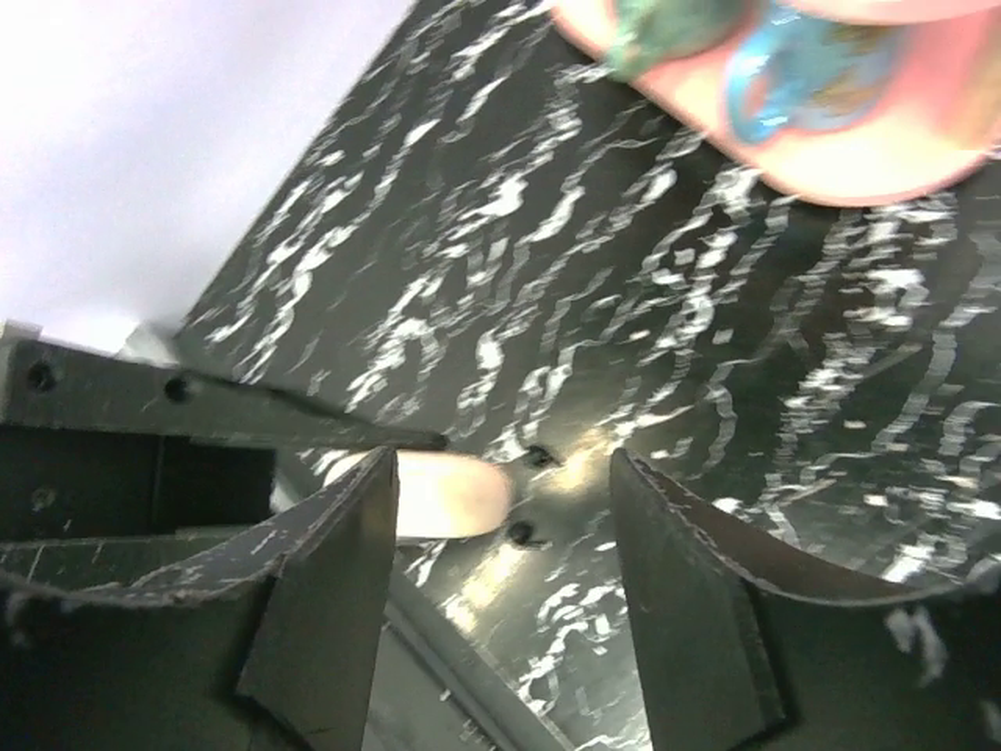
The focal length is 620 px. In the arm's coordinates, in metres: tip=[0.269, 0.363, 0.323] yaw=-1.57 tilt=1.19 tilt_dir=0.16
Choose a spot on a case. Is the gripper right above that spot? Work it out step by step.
Case: at (446, 493)
Spot straight below the gripper: (674, 526)
Offset right in the picture ≈ -0.021 m
Offset up in the picture ≈ -0.005 m (as if seen from straight overhead; perspective puts the point's pixel above the landing spot)
Picture right, in the arm's axes = (cos(yaw), sin(yaw)) = (cos(-1.57), sin(-1.57)) = (0.001, -1.000)
Picture up, in the arm's axes = (-sin(yaw), cos(yaw)) = (1.000, 0.001)
Move = offset right * picture right + offset up * picture up = -0.021 * (0.001, -1.000) + (-0.005) * (1.000, 0.001) = (-0.005, 0.021) m
Target = tip + move = (0.269, 0.363) + (-0.005, 0.021) = (0.264, 0.384) m
Distance to move = sqrt((-0.005)^2 + 0.021^2) = 0.022 m
Lined up (within 0.02 m)? 0.022 >= 0.02, so no
